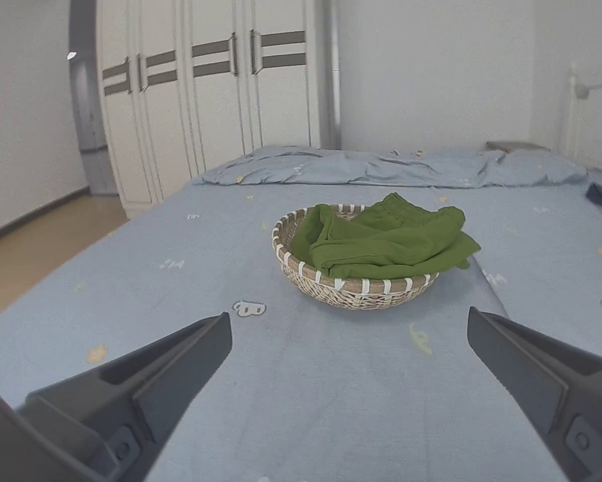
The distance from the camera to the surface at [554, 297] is 30.7 centimetres.
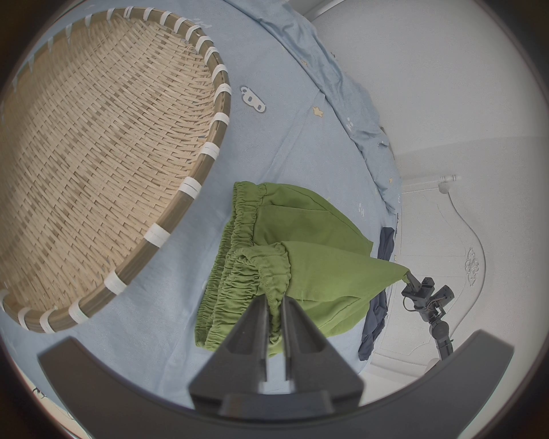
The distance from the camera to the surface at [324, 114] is 32.2 centimetres.
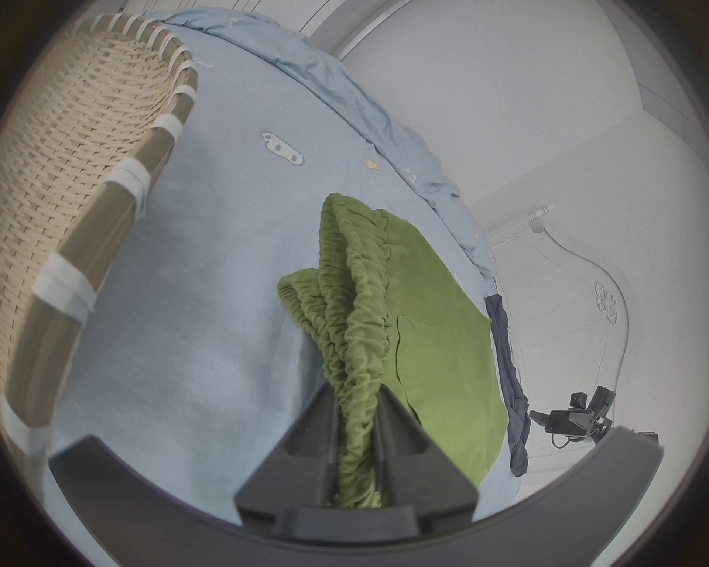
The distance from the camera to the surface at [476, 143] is 106.3 centimetres.
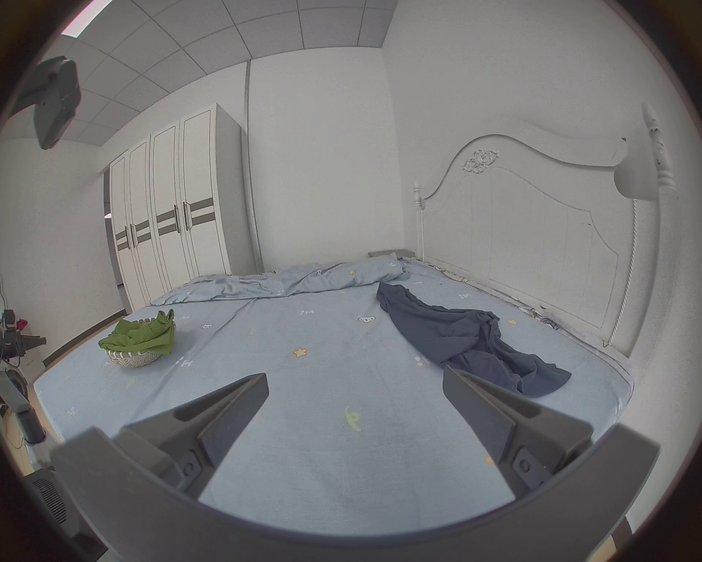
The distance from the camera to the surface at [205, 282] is 109.1 centimetres.
